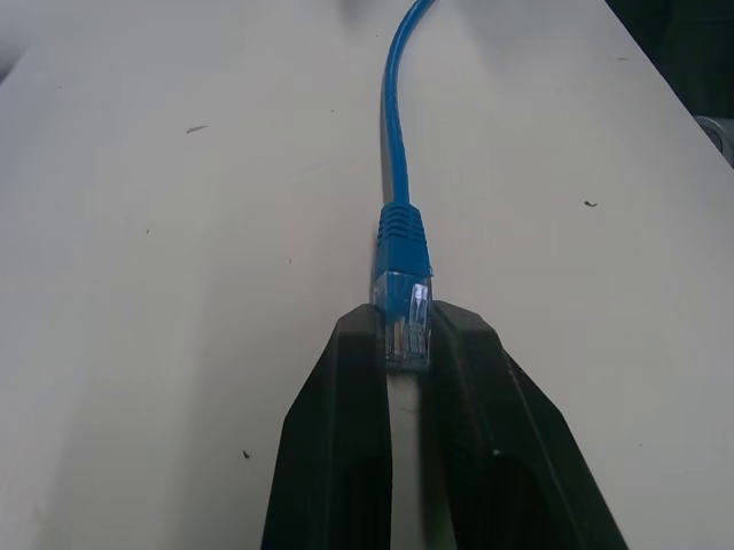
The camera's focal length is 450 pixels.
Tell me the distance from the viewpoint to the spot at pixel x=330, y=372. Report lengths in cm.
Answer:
About 7.0 cm.
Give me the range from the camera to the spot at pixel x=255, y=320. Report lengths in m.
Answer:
That's 0.102 m.
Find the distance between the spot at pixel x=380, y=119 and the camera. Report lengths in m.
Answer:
About 0.138 m from the camera.
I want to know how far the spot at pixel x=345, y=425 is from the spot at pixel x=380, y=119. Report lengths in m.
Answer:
Roughly 0.102 m in a straight line.
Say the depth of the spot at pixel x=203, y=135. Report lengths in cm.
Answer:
Close to 13.7 cm.
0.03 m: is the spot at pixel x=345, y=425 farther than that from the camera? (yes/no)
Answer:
yes
